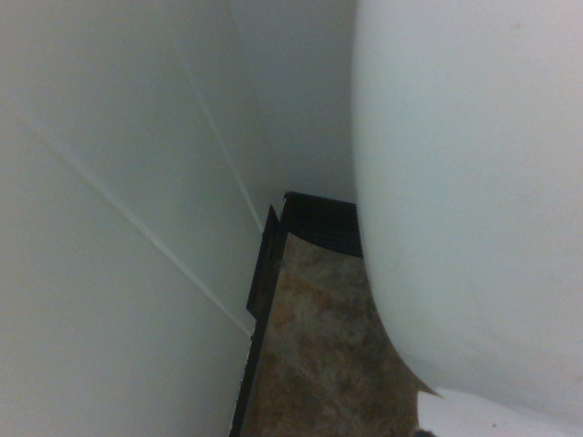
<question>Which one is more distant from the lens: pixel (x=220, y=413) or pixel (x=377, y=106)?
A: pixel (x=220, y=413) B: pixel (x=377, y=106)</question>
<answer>A</answer>
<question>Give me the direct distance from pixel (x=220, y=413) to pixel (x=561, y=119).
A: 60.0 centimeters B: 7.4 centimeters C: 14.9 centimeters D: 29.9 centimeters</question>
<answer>A</answer>
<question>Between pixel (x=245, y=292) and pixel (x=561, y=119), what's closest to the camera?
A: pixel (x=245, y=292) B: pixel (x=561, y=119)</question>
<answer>B</answer>
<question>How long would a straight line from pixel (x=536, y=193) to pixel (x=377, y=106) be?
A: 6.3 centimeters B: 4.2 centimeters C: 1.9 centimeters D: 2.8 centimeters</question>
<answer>B</answer>
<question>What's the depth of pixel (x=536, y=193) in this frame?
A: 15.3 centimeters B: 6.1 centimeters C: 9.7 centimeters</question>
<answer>A</answer>
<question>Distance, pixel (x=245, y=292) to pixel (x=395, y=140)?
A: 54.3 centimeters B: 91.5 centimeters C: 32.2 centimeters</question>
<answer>A</answer>
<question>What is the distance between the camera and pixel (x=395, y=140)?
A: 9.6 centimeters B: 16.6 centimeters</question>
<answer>B</answer>
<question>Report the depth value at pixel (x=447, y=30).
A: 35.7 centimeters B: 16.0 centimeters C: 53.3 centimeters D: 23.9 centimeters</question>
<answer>B</answer>
